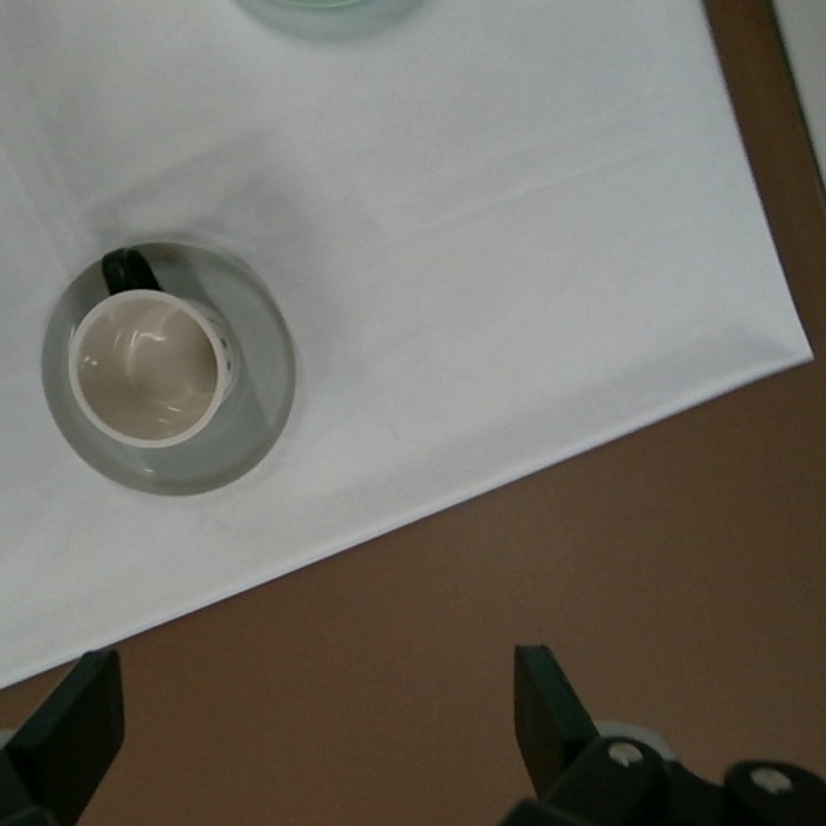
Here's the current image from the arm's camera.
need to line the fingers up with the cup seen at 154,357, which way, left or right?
left
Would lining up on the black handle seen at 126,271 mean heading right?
nope
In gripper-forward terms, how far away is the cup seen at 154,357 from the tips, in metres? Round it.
0.33 metres
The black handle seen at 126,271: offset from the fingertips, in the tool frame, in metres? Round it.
0.14 metres to the left; 0.12 metres up; 0.27 metres forward
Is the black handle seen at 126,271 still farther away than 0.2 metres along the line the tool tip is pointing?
yep
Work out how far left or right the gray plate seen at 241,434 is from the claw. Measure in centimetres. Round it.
8 centimetres to the left
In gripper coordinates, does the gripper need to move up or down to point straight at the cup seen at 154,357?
up
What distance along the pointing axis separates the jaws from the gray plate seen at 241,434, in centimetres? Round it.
34 centimetres
